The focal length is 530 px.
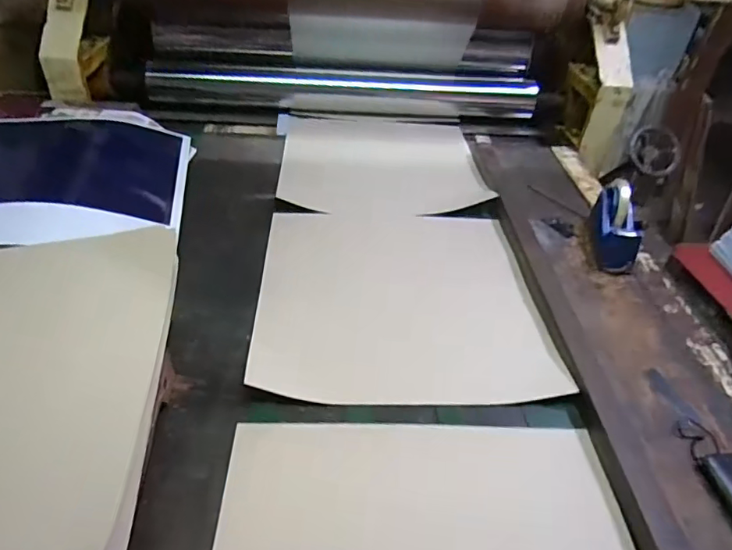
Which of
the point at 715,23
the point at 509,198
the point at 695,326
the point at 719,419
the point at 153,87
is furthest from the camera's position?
the point at 715,23

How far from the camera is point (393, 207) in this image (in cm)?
111.6

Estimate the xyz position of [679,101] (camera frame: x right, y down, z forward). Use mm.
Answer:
(1288, -710, 2160)

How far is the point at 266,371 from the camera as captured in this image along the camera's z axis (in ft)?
2.33

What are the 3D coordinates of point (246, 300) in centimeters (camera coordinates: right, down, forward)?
(-18.7, 4.0, 82.5)

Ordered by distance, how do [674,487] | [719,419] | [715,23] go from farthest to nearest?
[715,23], [719,419], [674,487]

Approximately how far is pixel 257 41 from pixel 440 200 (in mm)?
713

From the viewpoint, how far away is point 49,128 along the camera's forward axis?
3.538ft

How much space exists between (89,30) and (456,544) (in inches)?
48.94

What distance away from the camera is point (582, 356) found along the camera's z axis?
73.8 cm

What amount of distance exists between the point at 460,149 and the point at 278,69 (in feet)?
1.92

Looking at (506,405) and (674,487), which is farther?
(506,405)

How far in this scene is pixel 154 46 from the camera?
50.21 inches

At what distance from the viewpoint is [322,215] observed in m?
1.07

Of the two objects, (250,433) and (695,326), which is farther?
(695,326)

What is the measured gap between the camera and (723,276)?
84.88 inches

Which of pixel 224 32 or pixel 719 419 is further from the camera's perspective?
pixel 224 32

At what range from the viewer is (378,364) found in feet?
2.60

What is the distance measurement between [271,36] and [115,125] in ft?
1.72

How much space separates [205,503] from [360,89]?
1.19m

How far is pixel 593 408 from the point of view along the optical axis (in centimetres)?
66.5

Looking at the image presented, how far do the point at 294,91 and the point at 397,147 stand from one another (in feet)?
1.19

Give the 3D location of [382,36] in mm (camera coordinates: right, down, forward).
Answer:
(41, -588, 1297)
